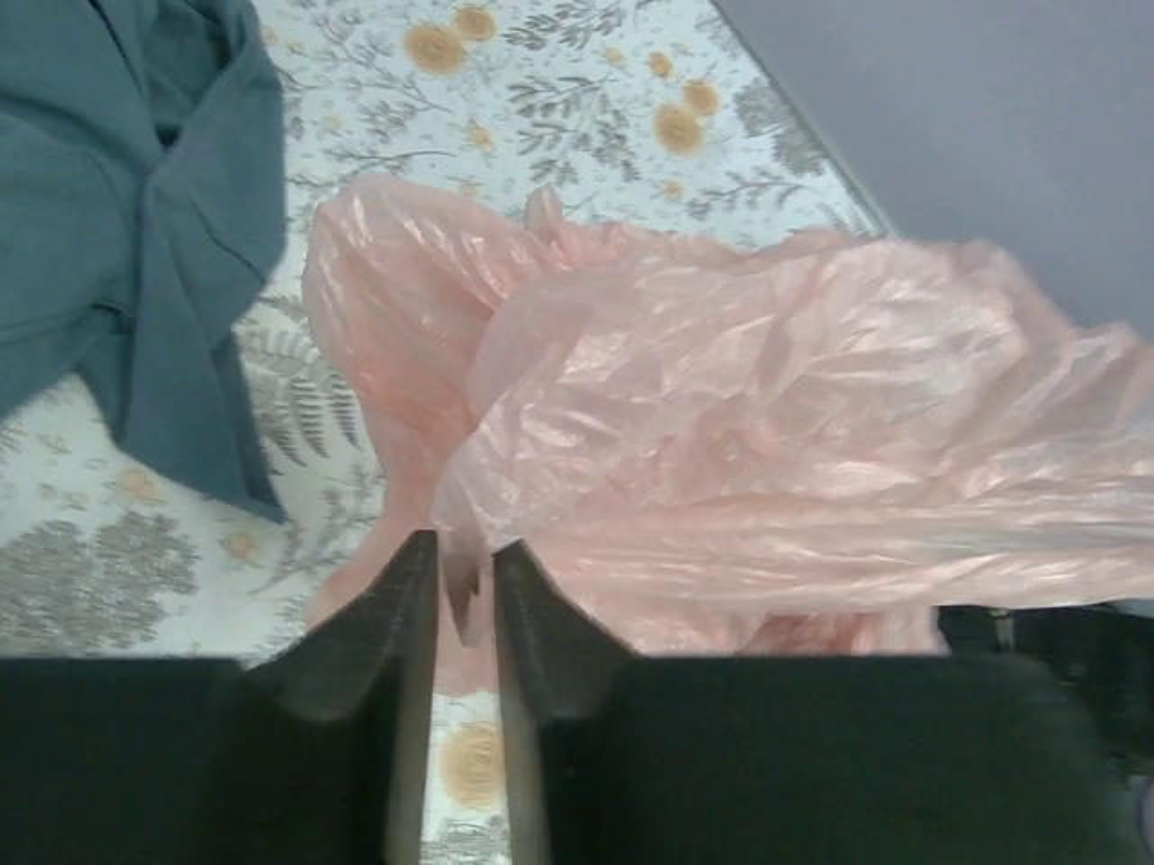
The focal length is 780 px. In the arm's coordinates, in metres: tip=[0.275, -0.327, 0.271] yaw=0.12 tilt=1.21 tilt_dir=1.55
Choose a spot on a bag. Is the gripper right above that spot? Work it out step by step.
Bag: pixel (794, 433)
Spot straight below the gripper: (468, 538)
Error right in the picture ≈ 0.076 m
Error up in the picture ≈ 0.028 m
Picture right, in the arm's axes = (cos(yaw), sin(yaw)) = (cos(0.12), sin(0.12)) = (0.993, 0.120)
Picture up, in the arm's axes = (-sin(yaw), cos(yaw)) = (-0.120, 0.993)
Move = error right × picture right + error up × picture up = 0.076 × (0.993, 0.120) + 0.028 × (-0.120, 0.993) = (0.072, 0.037) m
Goal = tip + move = (0.275, -0.327) + (0.072, 0.037) = (0.347, -0.290) m
Length of the move = √(0.072² + 0.037²) = 0.081 m
Lined up (within 0.02 m)? 0.081 ≥ 0.02, so no
